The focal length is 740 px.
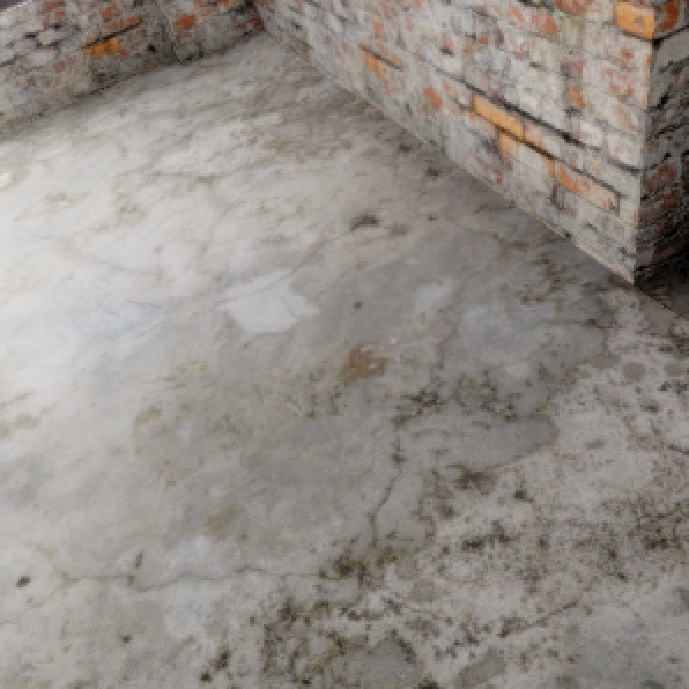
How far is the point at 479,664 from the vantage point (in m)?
1.75

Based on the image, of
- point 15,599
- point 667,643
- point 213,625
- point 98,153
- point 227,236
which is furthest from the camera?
point 98,153

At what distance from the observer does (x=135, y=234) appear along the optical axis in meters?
3.48

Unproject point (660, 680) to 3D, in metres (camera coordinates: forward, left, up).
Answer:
(1.68, -0.63, -0.70)

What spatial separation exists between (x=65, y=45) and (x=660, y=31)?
404 centimetres

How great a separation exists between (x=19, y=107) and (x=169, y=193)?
2015 millimetres

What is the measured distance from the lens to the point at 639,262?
2.54 m

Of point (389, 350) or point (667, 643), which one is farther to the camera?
point (389, 350)

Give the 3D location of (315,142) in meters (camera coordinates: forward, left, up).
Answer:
(3.79, 0.18, 1.02)

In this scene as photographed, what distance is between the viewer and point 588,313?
2533 mm

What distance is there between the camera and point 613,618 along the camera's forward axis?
1792mm

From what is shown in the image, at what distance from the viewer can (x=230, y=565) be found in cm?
203

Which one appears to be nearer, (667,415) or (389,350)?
(667,415)

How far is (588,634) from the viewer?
1771 mm

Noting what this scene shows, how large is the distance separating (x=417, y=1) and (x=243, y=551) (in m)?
2.25

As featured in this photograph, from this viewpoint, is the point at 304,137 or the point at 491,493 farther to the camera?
the point at 304,137

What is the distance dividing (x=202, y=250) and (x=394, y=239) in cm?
85

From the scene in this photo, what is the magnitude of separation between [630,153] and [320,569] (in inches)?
58.2

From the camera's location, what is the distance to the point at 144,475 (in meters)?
2.33

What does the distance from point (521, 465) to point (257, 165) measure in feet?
7.30

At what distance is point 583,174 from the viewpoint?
2.57m

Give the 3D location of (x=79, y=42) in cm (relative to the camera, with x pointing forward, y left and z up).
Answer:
(485, 183, 207)

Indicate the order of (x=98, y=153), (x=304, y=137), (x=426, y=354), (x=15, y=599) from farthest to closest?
(x=98, y=153) > (x=304, y=137) > (x=426, y=354) > (x=15, y=599)
